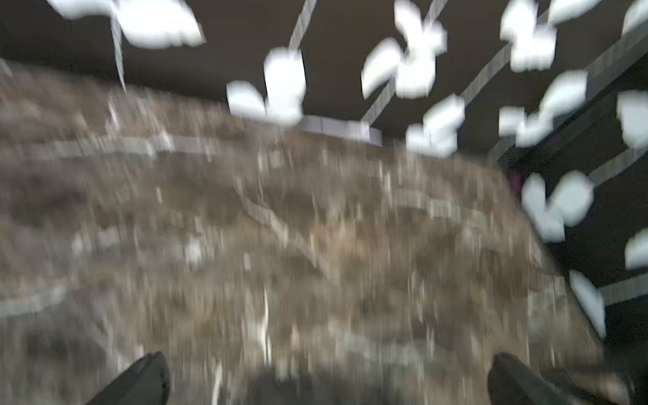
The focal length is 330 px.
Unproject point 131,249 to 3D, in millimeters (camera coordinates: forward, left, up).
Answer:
(370, 213, -47)

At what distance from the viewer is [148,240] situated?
0.383 m

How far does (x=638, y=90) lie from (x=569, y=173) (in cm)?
18.9

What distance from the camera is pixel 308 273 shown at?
0.448 meters

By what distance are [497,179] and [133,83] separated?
2.496ft

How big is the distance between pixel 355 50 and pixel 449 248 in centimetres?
35.4

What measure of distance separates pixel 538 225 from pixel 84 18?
952 mm

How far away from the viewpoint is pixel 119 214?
38.3cm

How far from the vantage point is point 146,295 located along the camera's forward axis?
35.4cm

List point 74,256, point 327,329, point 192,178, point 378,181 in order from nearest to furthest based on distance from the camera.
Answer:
point 74,256, point 327,329, point 192,178, point 378,181

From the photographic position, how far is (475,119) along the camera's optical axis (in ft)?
2.314

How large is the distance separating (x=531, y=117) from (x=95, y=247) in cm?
82.9

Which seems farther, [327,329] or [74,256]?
[327,329]

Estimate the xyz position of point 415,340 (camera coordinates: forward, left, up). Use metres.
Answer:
(0.466, -0.123, -0.173)

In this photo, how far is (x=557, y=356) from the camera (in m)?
0.562

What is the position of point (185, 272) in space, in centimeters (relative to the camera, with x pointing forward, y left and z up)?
(38.3, 15.7, -7.3)

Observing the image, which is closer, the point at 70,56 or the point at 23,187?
the point at 23,187

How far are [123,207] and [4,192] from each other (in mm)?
110

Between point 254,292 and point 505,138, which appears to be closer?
point 254,292

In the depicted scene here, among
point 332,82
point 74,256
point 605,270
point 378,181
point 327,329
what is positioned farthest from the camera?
point 605,270

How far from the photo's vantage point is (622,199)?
0.667 m

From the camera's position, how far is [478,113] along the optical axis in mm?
692

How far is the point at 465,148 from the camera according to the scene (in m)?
0.777
